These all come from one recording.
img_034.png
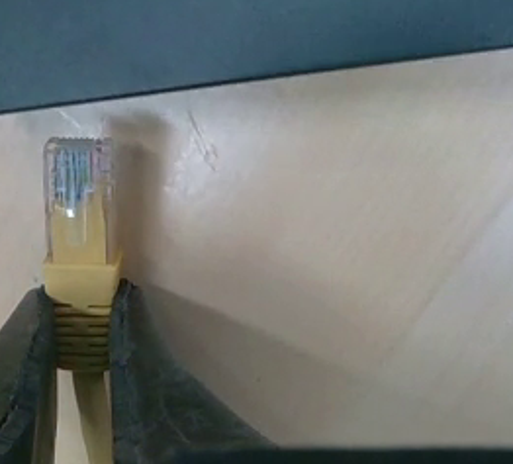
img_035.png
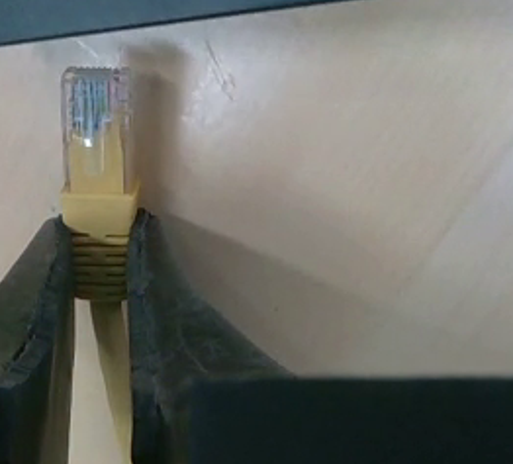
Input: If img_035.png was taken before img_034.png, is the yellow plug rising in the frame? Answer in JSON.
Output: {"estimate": "no"}
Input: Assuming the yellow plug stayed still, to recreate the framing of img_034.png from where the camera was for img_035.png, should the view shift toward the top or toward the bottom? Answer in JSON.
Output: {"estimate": "toward the top"}
